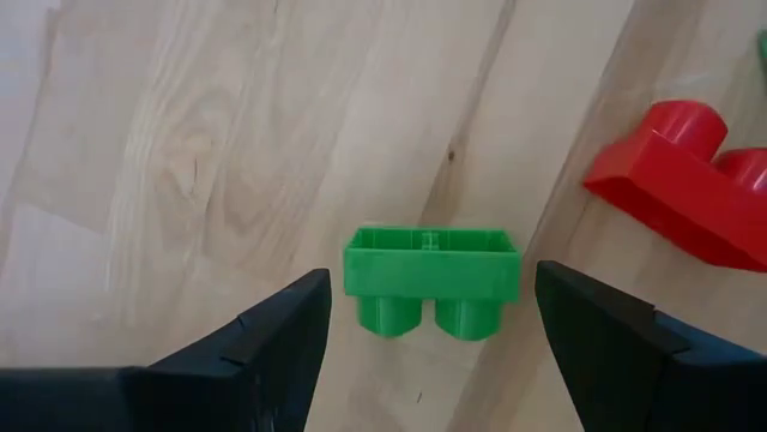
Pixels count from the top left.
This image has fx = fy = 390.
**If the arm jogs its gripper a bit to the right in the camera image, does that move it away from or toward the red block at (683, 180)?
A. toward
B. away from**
A. toward

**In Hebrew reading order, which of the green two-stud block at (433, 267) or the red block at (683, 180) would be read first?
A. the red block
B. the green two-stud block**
A. the red block

